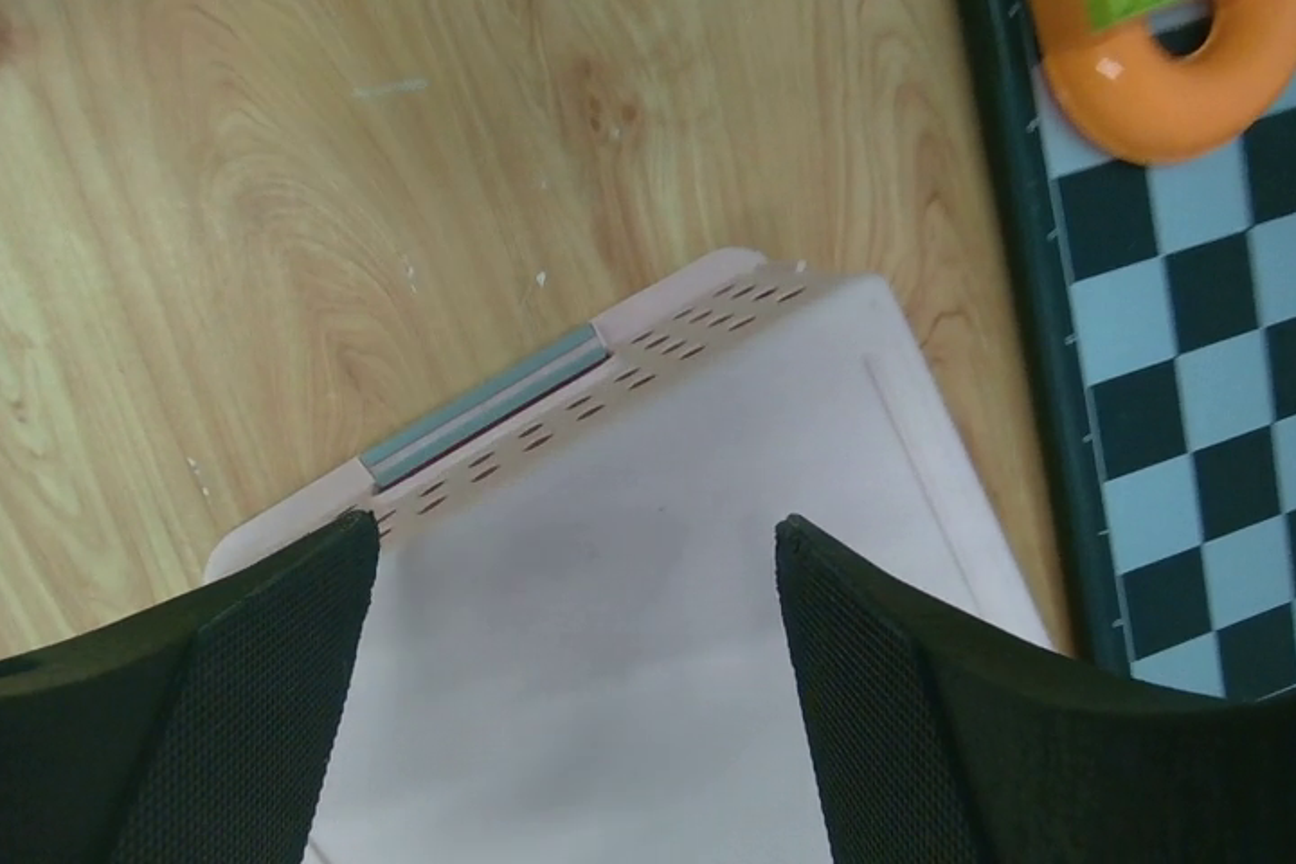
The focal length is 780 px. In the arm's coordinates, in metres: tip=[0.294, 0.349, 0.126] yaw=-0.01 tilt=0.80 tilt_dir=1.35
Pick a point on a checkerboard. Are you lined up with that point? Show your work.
Checkerboard: at (1214, 251)
Where the gripper would land if lowered straight down: (559, 509)
Error right in the picture ≈ 0.234 m
Error up in the picture ≈ 0.069 m
Picture right, in the arm's axes = (cos(yaw), sin(yaw)) = (cos(-0.01), sin(-0.01)) = (1.000, -0.010)
Picture up, in the arm's axes = (-sin(yaw), cos(yaw)) = (0.010, 1.000)
Move = error right · picture right + error up · picture up = 0.234 · (1.000, -0.010) + 0.069 · (0.010, 1.000) = (0.235, 0.067) m
Target = tip + move = (0.294, 0.349) + (0.235, 0.067) = (0.529, 0.416) m
Length of the move = √(0.235² + 0.067²) = 0.244 m
Lined up (within 0.02 m)? 0.244 ≥ 0.02, so no
